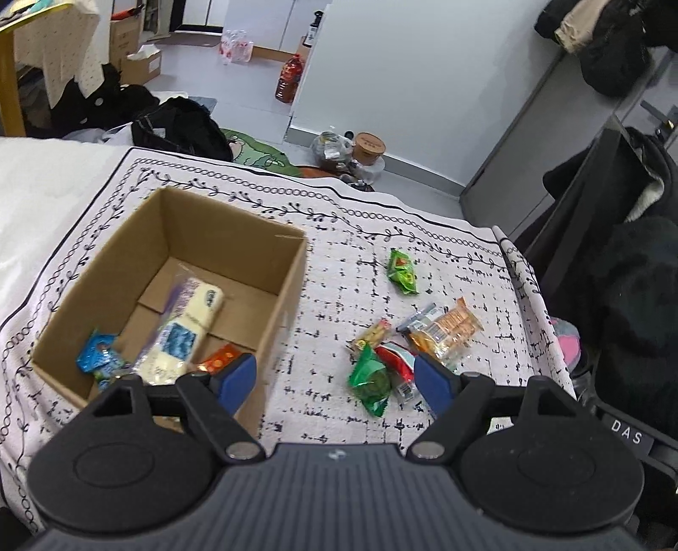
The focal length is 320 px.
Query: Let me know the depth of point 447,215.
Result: 1376 millimetres
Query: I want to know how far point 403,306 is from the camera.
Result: 372 millimetres
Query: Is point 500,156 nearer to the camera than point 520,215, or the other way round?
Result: point 520,215
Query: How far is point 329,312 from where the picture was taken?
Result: 341 millimetres
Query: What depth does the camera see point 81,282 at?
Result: 175 millimetres
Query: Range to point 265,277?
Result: 305 millimetres
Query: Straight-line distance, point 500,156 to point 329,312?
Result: 1302 millimetres
